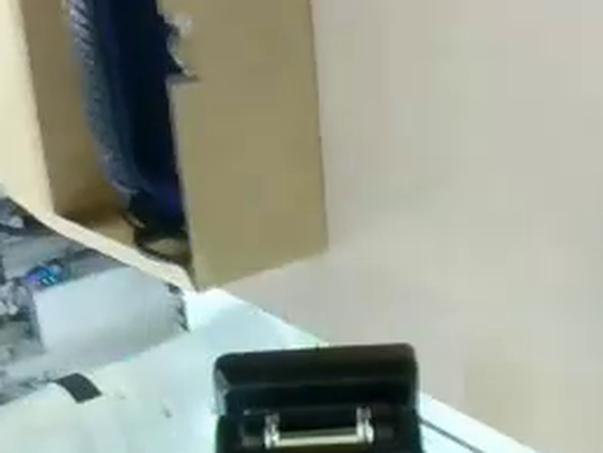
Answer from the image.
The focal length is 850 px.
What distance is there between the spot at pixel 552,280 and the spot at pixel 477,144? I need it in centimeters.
6.7 centimeters
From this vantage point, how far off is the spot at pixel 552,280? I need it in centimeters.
34.8 centimeters
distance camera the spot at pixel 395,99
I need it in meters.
0.396 meters
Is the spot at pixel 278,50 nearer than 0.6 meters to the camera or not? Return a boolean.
true
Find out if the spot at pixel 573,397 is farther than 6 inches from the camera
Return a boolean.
true
